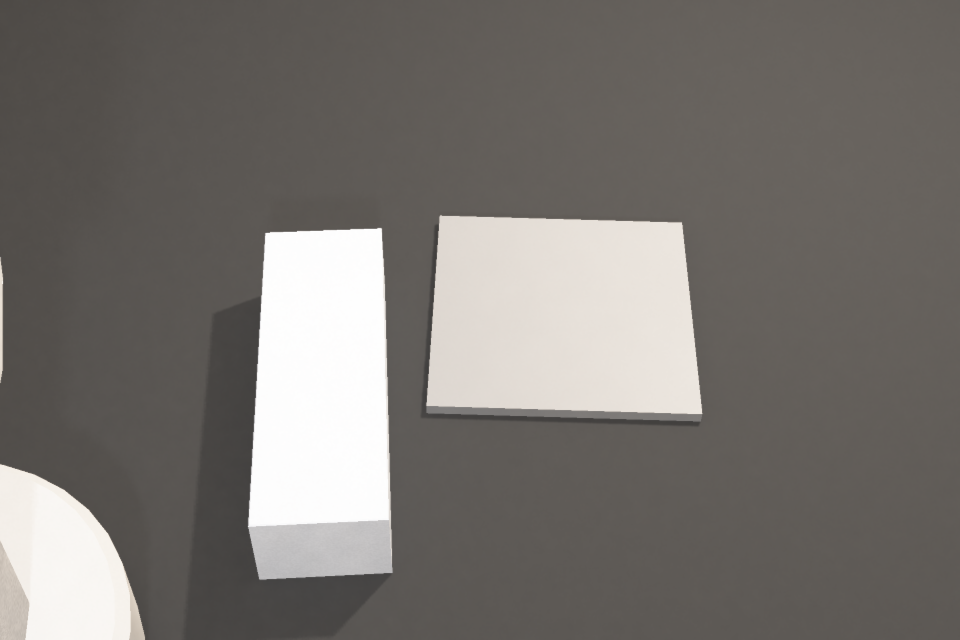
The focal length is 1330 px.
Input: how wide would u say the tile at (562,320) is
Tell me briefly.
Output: Somewhere near 4.0 inches.
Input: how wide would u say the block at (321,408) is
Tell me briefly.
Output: Somewhere near 1.8 inches.
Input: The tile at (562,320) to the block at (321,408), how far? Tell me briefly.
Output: I get 4.5 inches.
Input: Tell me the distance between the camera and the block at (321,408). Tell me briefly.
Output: Roughly 18.1 inches from the viewpoint.
